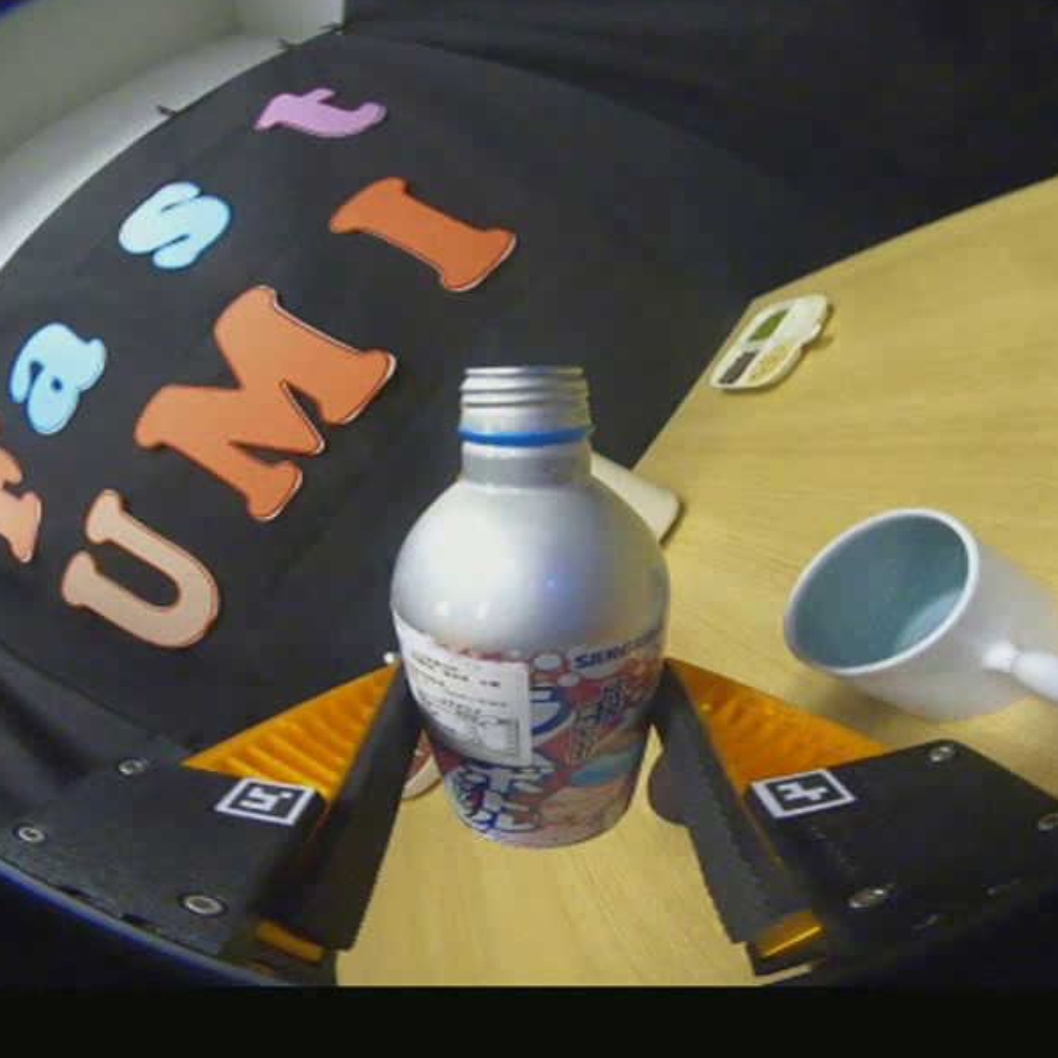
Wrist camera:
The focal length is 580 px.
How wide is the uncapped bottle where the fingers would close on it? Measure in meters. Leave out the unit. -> 0.056
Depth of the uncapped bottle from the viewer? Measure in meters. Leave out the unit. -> 0.102
